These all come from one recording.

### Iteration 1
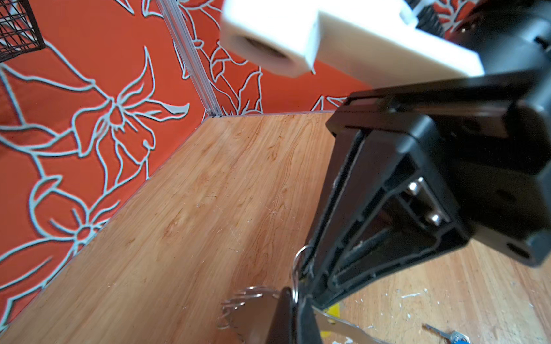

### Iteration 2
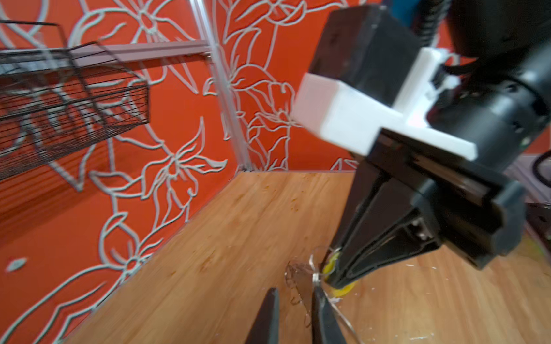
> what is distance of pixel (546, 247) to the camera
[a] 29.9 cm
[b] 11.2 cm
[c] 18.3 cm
[a] 29.9 cm
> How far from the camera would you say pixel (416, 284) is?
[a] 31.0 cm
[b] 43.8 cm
[a] 31.0 cm
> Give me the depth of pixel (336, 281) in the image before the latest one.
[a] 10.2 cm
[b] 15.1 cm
[a] 10.2 cm
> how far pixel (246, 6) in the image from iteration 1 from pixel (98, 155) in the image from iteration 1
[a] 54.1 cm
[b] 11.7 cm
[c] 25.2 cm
[a] 54.1 cm
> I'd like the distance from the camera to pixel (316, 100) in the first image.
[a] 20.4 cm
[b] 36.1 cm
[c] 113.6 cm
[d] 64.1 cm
[d] 64.1 cm
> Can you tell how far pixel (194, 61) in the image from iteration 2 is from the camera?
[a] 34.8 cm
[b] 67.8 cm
[b] 67.8 cm
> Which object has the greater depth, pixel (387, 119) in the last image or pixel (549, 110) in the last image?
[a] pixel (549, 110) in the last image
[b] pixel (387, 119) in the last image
[a] pixel (549, 110) in the last image
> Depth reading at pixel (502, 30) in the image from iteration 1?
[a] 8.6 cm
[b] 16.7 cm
[a] 8.6 cm
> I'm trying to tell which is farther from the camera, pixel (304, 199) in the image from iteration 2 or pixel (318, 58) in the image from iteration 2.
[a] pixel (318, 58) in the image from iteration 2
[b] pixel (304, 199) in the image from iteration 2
[b] pixel (304, 199) in the image from iteration 2
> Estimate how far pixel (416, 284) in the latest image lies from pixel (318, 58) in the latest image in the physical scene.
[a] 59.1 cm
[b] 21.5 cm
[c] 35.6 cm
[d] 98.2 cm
[c] 35.6 cm
